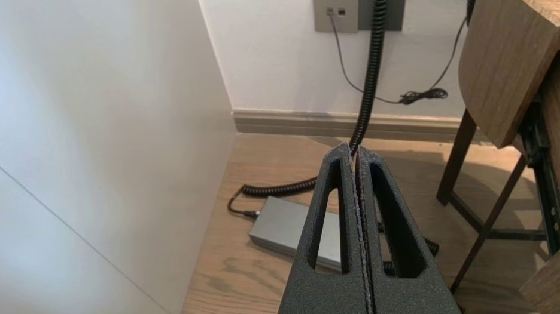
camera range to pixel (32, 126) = 438 mm.
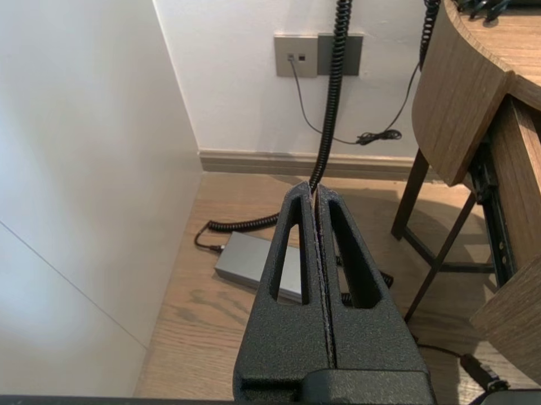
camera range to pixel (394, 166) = 965 mm.
